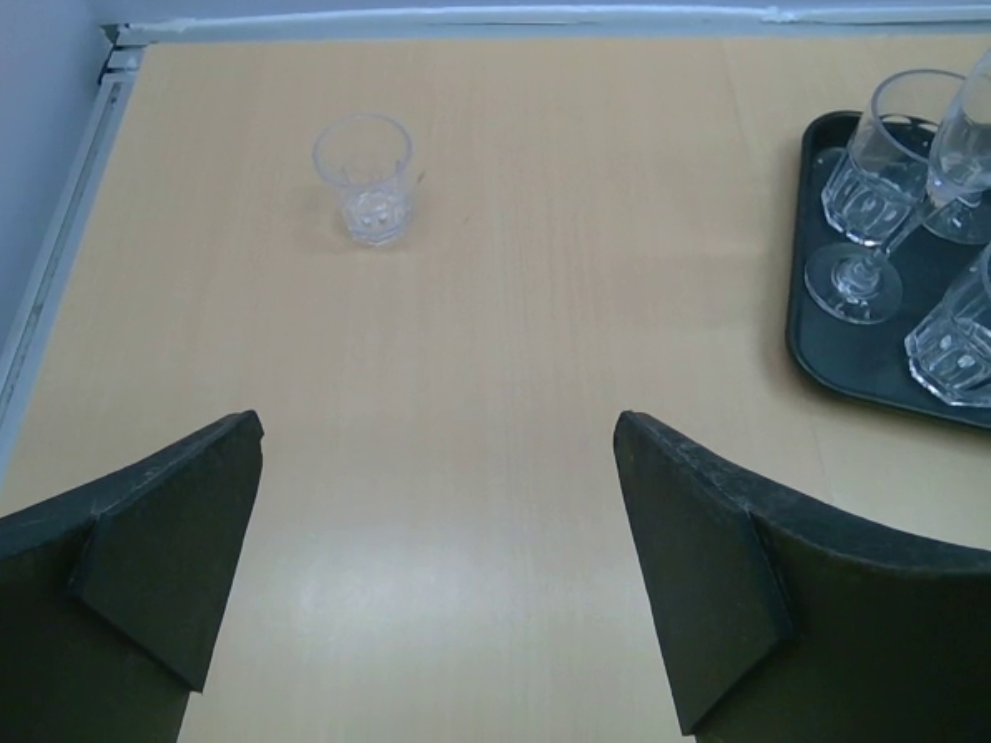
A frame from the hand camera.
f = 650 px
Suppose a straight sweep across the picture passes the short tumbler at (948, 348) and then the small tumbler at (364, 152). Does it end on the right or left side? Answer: left
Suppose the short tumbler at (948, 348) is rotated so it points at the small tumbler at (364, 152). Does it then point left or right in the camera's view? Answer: left
